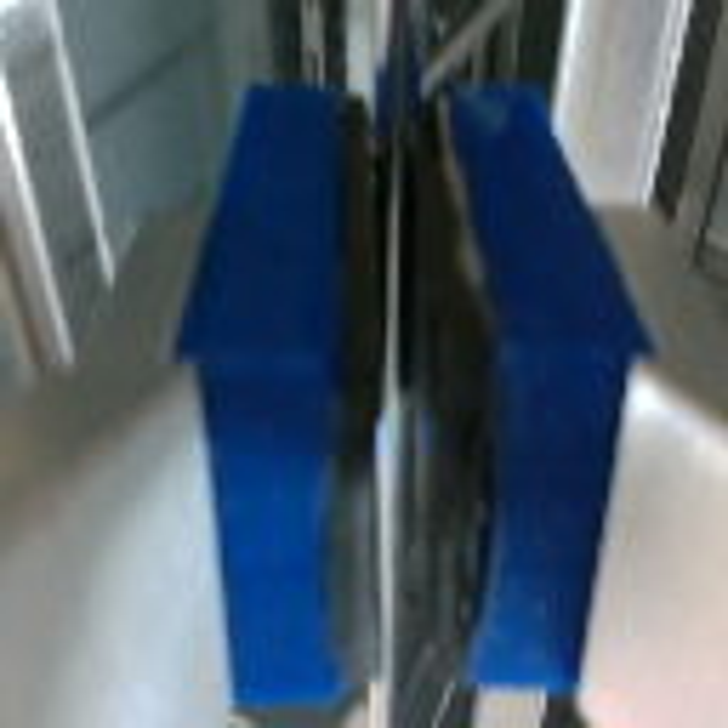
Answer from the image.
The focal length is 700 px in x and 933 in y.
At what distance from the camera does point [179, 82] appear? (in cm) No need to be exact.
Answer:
~16 cm.
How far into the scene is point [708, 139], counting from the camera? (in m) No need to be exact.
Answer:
~0.29 m.
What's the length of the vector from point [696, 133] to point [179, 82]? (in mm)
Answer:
~218 mm.
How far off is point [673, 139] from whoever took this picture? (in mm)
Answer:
~288 mm.
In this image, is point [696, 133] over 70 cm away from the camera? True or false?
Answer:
False.
